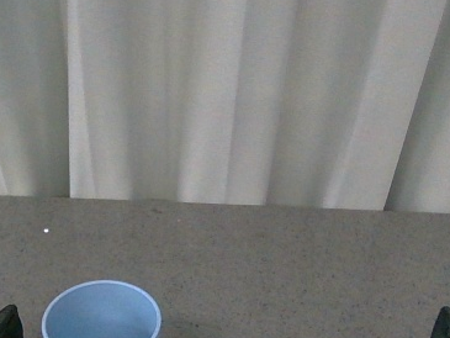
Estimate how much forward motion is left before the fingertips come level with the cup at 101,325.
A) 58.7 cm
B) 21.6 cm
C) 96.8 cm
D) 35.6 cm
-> B)
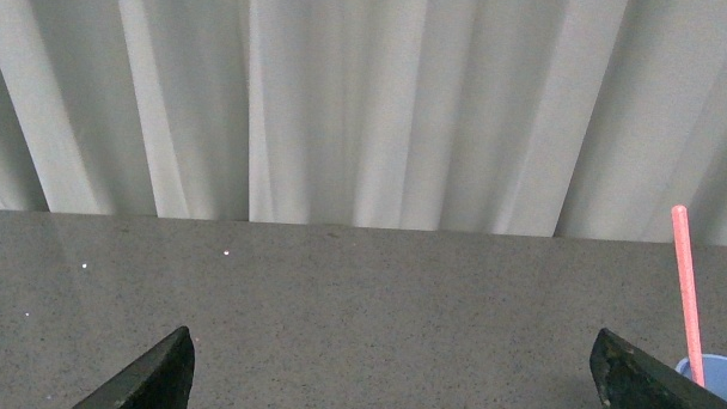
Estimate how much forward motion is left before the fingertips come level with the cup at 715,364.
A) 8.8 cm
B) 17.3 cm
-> B)
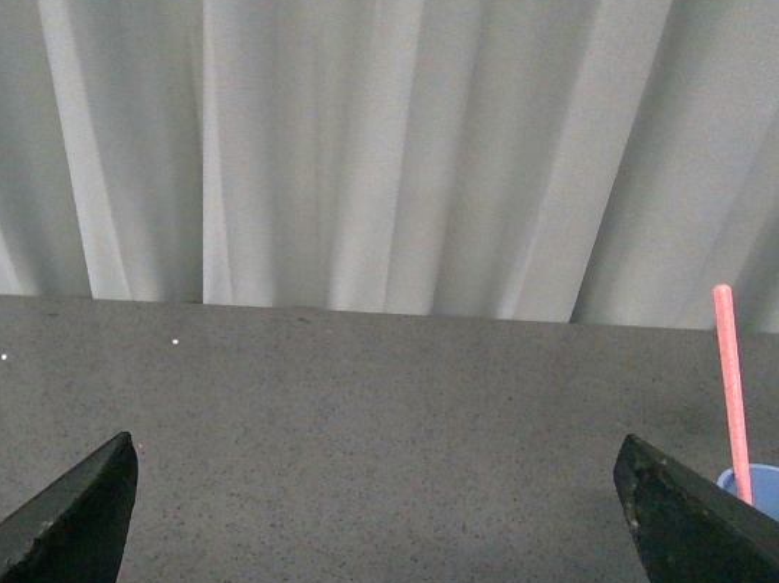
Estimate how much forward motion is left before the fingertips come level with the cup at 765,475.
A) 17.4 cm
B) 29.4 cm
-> A)
